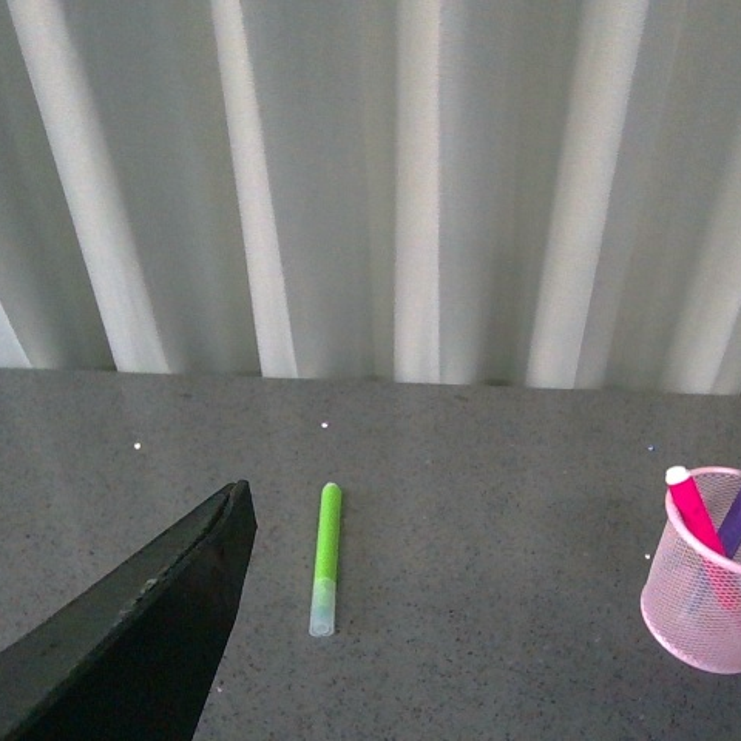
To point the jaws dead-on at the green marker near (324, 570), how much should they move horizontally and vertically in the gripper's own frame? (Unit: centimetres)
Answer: left 9, down 26
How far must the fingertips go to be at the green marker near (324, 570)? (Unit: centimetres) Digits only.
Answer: 36
